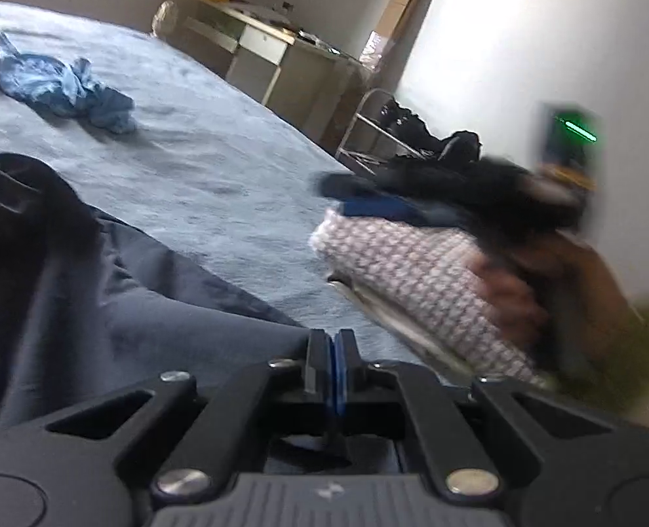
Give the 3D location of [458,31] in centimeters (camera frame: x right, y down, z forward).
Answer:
(53.9, -92.3, 173.7)

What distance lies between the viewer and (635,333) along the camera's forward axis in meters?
0.263

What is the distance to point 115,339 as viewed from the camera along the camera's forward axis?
0.948 feet

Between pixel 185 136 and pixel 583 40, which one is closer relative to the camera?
pixel 185 136

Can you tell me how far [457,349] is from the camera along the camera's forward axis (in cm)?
45.8

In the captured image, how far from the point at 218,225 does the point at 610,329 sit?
1.355 ft

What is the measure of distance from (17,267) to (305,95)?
176.9cm

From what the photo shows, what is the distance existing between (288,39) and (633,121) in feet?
4.261

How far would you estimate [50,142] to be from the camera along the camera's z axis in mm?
524

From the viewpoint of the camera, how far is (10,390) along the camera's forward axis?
0.715 ft

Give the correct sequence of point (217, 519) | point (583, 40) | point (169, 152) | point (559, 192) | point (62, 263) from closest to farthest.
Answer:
point (217, 519) → point (559, 192) → point (62, 263) → point (169, 152) → point (583, 40)

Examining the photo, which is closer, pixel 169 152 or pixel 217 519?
pixel 217 519

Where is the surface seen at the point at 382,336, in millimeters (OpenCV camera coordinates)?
(57, 72, 478)

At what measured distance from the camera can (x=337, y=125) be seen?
1.985 meters

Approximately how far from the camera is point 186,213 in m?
0.530

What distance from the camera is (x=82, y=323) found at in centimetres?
28.8

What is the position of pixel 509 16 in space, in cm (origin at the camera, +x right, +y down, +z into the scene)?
(71.9, -94.4, 160.6)

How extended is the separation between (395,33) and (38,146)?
1.717 metres

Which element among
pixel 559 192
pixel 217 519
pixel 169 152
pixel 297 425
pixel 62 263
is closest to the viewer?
pixel 217 519

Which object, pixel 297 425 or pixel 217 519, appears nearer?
pixel 217 519

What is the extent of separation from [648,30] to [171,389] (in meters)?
1.880

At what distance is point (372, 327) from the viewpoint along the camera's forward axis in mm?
486

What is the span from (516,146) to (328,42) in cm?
99.1
